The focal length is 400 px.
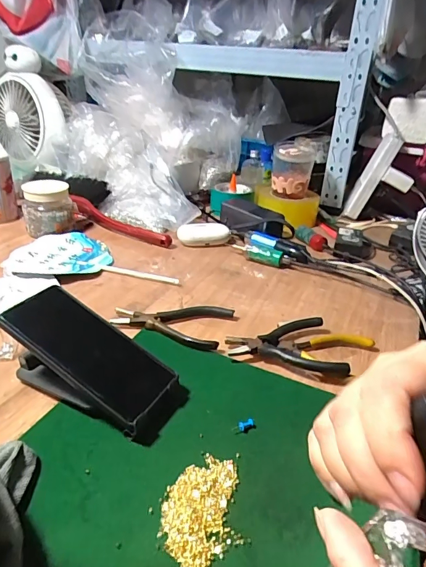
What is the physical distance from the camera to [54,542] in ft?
0.89

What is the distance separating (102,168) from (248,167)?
1.079 ft

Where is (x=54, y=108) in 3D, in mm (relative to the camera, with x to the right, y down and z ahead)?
(-351, -389, 896)

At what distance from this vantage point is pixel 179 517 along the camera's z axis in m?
0.29

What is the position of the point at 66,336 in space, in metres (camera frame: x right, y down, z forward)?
(-0.136, 0.049, 0.377)

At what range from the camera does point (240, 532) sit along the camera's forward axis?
286 millimetres

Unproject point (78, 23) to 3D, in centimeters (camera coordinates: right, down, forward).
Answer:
(-31.4, -60.9, 94.5)

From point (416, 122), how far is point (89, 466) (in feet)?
2.85

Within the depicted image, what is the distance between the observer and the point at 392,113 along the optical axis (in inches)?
32.93

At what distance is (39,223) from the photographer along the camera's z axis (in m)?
0.68

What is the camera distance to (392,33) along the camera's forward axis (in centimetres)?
73.4

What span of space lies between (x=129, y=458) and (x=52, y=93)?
869 millimetres

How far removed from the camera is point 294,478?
32.2 centimetres

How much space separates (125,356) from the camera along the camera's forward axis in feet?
1.27

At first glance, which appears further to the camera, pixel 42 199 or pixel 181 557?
pixel 42 199

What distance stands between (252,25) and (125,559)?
1.09 meters

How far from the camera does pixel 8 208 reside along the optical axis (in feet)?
2.44

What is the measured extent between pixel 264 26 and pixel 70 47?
0.46m

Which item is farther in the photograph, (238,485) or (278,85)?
(278,85)

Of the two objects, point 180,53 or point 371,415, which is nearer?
point 371,415

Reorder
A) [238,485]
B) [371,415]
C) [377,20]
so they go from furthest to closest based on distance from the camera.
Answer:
[377,20] → [238,485] → [371,415]

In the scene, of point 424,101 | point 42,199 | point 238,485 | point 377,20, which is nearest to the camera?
point 238,485

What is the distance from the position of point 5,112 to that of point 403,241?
3.032 feet
